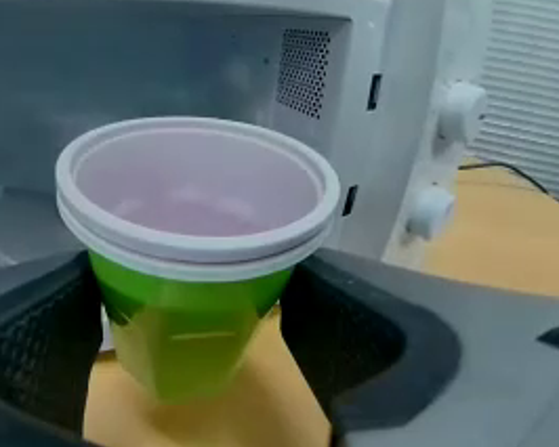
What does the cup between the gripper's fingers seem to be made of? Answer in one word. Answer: Plastic
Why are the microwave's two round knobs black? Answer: The two round knobs aren't black; they are white.
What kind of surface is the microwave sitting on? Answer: It is sitting on a flat, light tan or orange-yellow surface that looks like a tabletop.
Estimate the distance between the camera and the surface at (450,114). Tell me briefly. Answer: Estimated at 8.4in.
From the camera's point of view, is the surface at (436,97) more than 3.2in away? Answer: yes
